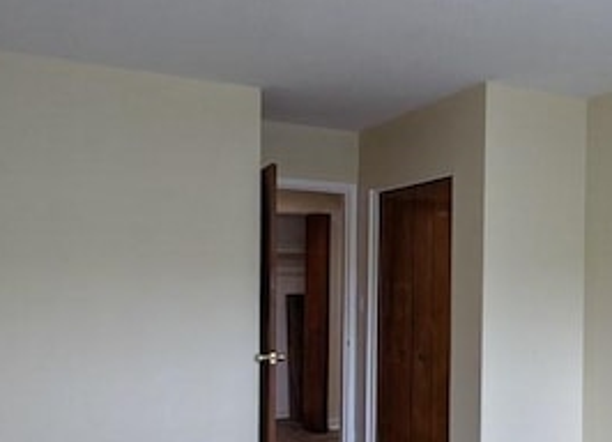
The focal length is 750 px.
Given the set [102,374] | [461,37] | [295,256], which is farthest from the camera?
[295,256]

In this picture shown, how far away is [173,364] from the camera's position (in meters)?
4.21

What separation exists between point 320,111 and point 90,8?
1857 millimetres

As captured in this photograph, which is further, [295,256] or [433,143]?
[295,256]

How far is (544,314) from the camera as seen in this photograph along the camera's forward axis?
13.9 feet

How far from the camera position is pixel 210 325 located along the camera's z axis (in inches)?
170

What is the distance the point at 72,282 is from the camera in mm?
4052

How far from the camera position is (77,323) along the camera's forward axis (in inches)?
159

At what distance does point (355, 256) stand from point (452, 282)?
1.21 meters

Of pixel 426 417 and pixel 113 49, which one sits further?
pixel 426 417

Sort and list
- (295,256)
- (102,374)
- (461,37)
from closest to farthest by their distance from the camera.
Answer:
(461,37) → (102,374) → (295,256)

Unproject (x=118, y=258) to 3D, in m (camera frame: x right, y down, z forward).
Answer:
(-0.94, 0.22, 4.15)

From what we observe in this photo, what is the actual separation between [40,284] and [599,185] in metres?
3.10

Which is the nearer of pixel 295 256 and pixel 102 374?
pixel 102 374

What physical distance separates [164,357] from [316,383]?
2.96m

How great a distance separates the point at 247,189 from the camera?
14.6ft

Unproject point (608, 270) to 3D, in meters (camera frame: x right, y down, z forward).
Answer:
(1.78, 0.29, 4.21)

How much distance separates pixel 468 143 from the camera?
4283mm

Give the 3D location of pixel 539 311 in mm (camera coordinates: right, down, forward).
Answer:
(1366, 529, 4220)

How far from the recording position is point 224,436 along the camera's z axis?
4.28m

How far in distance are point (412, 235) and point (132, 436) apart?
2101 millimetres

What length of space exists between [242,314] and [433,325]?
45.9 inches

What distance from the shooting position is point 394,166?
5039 millimetres
